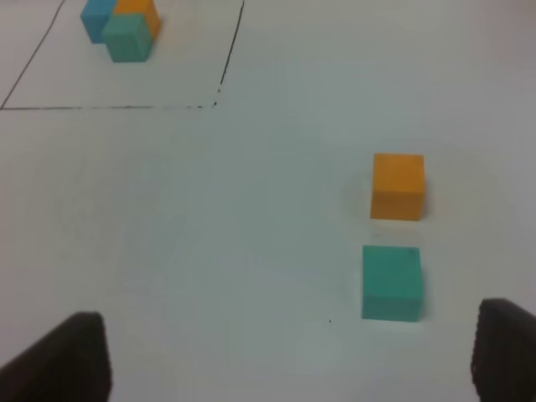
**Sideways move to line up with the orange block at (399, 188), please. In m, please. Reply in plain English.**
Looks like 0.109 m right.

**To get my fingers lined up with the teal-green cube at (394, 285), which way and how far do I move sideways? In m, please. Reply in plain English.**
0.090 m right, approximately.

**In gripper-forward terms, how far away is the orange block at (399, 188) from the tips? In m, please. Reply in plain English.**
The orange block at (399, 188) is 0.276 m ahead.

